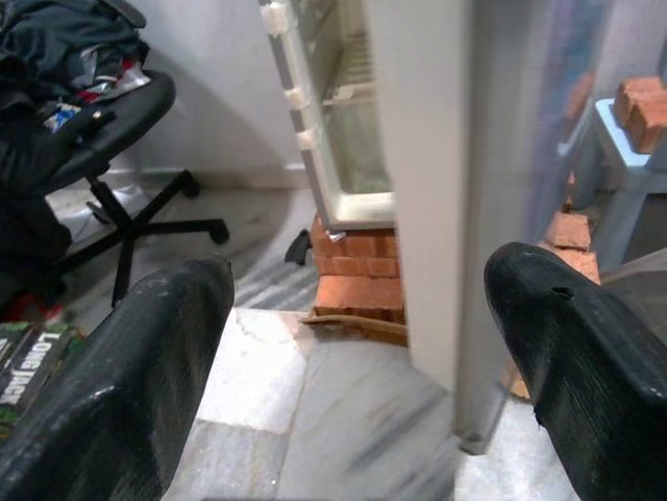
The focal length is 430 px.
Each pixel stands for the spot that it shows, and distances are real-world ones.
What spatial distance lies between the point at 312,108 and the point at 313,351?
0.514 meters

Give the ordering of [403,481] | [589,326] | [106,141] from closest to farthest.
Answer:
[589,326], [403,481], [106,141]

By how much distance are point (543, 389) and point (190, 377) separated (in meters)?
0.064

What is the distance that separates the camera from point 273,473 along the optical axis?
30.96 inches

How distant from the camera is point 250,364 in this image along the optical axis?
37.46 inches

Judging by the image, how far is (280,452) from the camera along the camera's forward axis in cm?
81.0

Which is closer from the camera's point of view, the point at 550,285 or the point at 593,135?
the point at 550,285

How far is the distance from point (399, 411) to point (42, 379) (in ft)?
2.511

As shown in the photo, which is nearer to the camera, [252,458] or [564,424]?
[564,424]

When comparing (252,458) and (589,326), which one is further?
(252,458)

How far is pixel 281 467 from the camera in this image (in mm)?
791

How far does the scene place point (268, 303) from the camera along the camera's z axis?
3.547ft

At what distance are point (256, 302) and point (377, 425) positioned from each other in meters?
0.445

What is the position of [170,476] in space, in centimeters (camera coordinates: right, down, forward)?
(-3.0, 4.0, 7.5)

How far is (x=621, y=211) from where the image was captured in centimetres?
82.2

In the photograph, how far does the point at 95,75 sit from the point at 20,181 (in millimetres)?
320

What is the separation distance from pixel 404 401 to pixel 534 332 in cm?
81.2

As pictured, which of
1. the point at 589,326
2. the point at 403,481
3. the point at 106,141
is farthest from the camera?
the point at 106,141

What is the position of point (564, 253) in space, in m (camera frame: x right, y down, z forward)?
(0.418, 0.008, 0.781)

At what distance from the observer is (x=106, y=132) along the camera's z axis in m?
0.952

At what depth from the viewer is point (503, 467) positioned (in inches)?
28.59

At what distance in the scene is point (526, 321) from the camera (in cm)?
8.3

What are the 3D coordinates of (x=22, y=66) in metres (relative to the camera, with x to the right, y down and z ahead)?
(-0.671, -0.388, 0.901)
